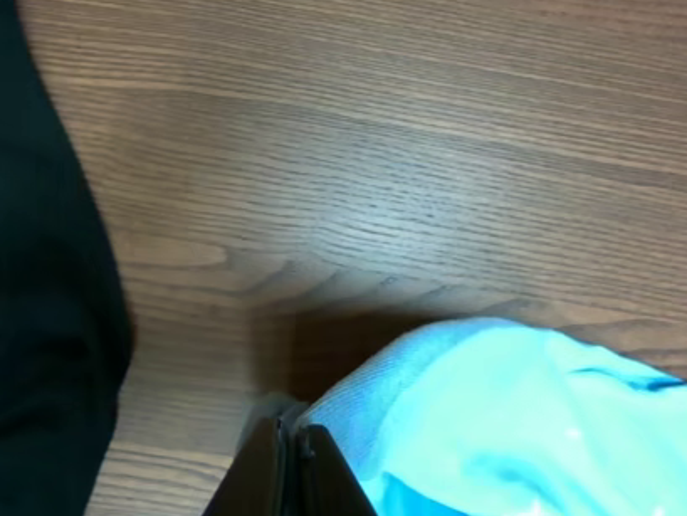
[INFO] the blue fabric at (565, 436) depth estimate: 13.0 inches
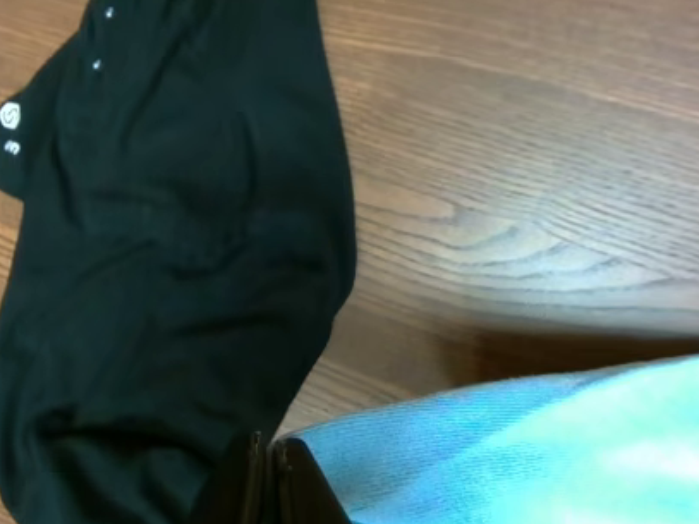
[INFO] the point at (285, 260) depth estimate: 14.0 inches
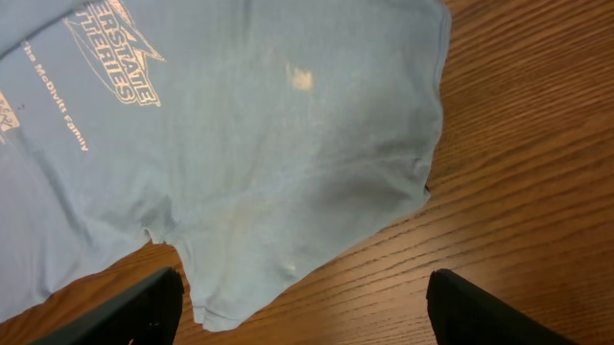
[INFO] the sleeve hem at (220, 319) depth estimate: 10.8 inches
